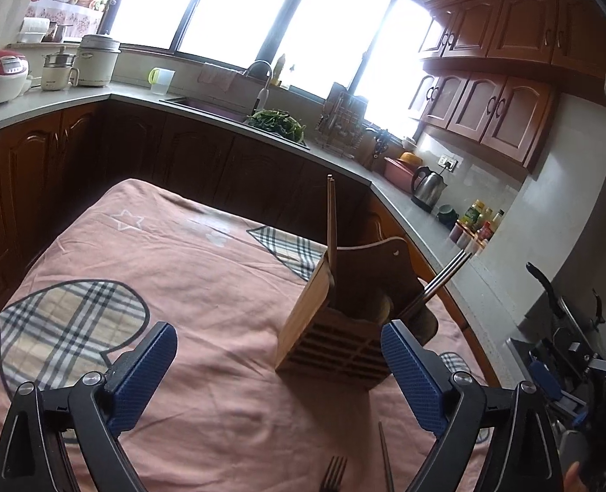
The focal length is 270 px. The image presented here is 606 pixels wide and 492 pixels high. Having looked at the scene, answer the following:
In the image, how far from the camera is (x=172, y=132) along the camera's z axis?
107.9cm

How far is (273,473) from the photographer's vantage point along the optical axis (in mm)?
185

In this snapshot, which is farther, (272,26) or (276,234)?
(272,26)

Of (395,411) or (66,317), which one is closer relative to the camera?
(66,317)

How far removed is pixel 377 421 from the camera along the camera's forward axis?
28.2 centimetres

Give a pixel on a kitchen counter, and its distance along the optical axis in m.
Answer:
(70, 101), 0.648 m

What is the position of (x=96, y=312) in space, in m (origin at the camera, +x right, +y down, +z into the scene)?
(-0.225, 0.074, 0.226)

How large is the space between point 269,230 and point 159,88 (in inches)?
52.76

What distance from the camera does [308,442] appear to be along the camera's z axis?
228 millimetres

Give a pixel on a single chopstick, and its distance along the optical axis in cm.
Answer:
(385, 462), 23.0 cm

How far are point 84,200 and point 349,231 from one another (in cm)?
144.2

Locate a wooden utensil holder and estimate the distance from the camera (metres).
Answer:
(333,336), 0.261 metres

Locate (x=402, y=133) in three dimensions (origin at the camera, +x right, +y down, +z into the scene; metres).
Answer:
(0.803, -0.880, 1.893)

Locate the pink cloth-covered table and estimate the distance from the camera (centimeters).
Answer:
[201, 292], 33.4 centimeters

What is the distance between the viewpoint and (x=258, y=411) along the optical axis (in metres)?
0.237

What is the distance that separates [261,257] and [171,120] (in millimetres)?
999

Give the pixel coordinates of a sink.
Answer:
(206, 107)

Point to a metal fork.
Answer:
[330,489]

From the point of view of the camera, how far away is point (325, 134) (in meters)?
1.535

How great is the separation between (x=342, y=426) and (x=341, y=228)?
3.989 ft

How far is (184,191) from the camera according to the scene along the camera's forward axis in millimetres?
1249

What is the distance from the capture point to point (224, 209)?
1.341m

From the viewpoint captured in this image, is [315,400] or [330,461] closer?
[330,461]
